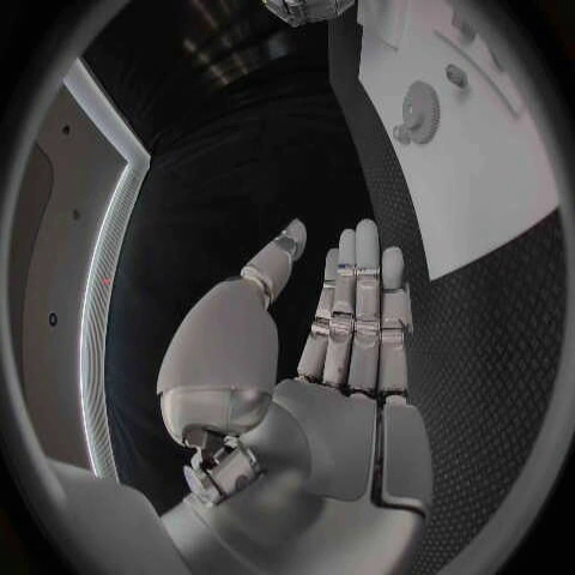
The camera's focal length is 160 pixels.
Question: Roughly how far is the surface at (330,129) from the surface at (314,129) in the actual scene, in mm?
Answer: The distance is about 90 mm.

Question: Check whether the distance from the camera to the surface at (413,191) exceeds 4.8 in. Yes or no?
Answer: Yes.

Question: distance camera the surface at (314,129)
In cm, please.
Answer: Maybe 77.1 cm.

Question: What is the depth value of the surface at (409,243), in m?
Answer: The surface at (409,243) sits about 0.200 m away.

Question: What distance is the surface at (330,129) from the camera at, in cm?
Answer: 74.9 cm from the camera.

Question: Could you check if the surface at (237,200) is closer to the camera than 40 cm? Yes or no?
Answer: No.

